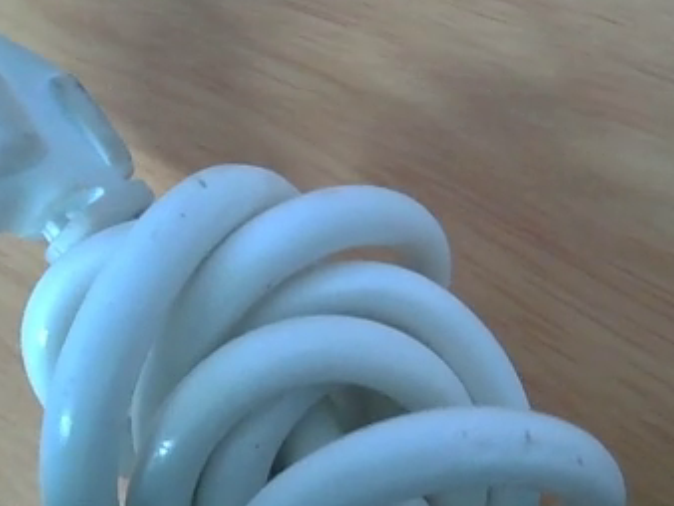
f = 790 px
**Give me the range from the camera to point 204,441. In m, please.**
Approx. 0.077m

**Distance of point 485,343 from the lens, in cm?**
Approx. 8.4cm

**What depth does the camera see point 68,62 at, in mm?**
Approx. 139mm

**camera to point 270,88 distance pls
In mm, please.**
Approx. 124mm

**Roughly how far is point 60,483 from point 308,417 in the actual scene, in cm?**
Approx. 2.5cm

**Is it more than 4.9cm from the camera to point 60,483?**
Yes

